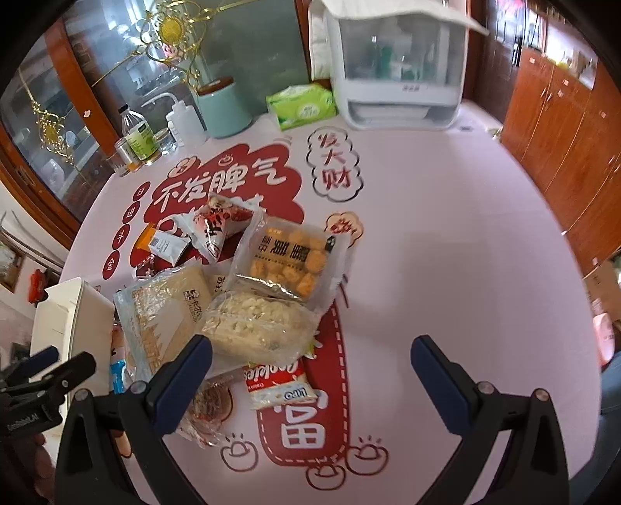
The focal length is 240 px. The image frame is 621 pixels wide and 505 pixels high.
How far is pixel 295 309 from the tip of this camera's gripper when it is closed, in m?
0.08

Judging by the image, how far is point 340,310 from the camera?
25.0cm

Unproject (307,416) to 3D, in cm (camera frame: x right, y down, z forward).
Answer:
(-0.3, 14.7, 20.1)

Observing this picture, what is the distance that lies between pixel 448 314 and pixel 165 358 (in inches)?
11.66

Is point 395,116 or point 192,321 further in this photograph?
point 395,116

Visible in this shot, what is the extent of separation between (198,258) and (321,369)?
0.22 meters

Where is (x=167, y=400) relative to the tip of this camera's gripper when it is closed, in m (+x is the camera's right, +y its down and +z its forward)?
(-0.053, 0.011, -0.065)

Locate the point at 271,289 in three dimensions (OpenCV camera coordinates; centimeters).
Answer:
(-4.0, 2.2, 23.1)

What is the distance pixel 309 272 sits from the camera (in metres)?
0.23

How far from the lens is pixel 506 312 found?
0.700ft

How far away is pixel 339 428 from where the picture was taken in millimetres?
192

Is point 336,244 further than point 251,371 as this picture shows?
Yes

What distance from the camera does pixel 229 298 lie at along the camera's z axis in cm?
22.6

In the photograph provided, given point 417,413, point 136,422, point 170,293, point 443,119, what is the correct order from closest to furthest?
point 136,422
point 417,413
point 170,293
point 443,119

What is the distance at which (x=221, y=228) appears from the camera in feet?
0.87

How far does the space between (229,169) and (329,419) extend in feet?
1.41

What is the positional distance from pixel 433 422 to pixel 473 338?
0.10 metres

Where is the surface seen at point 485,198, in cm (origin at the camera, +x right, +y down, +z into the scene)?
(28.0, -11.1, 29.5)

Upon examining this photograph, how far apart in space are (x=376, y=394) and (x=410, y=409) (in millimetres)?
39

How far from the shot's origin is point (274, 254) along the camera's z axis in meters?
0.24

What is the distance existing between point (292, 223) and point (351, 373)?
16.9 cm

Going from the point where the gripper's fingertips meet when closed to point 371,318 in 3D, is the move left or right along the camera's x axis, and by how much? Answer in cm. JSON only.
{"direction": "right", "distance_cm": 6.2}

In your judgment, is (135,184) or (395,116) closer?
(395,116)

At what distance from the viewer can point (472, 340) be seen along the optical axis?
0.21 metres

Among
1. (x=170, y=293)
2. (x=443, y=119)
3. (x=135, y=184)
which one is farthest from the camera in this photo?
(x=135, y=184)

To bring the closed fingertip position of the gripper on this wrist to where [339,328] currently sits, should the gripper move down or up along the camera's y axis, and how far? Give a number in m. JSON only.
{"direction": "down", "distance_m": 0.027}

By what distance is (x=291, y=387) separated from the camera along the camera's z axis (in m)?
0.20
